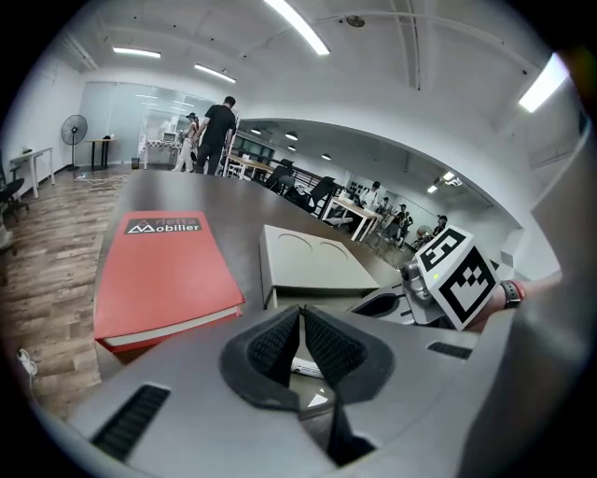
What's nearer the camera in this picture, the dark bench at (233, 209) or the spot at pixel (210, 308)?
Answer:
spot at pixel (210, 308)
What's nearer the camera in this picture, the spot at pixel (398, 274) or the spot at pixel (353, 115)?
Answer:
spot at pixel (398, 274)
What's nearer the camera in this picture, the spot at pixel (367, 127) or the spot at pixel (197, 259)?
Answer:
spot at pixel (197, 259)
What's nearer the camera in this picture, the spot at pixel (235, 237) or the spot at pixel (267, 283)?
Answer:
spot at pixel (267, 283)
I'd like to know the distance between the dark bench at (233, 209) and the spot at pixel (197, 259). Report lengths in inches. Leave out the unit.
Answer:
12.6
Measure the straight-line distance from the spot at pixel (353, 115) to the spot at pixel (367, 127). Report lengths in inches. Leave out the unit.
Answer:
15.5
